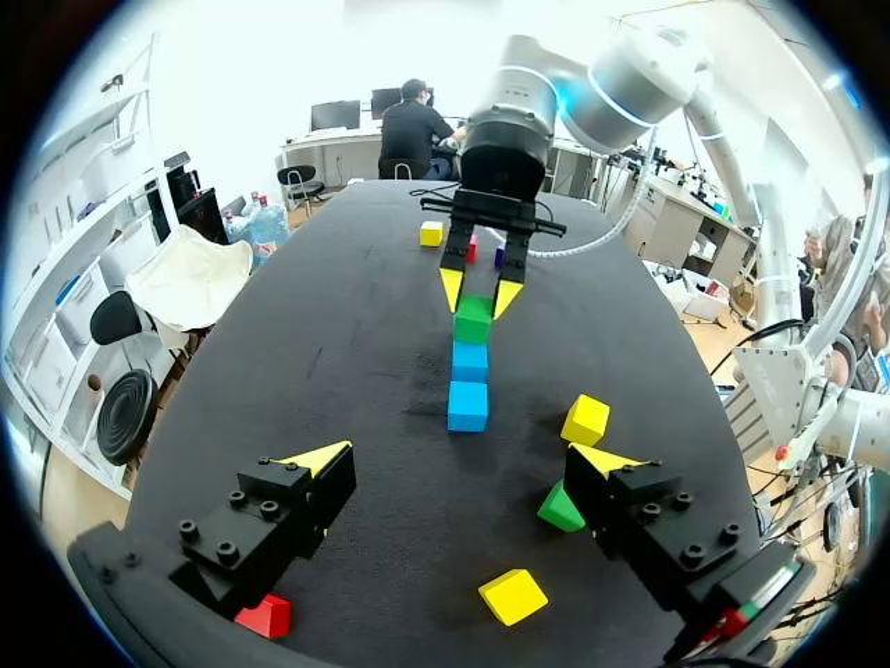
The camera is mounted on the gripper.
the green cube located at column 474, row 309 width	1.2in
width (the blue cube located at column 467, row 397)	1.2in
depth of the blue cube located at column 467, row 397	8.9in
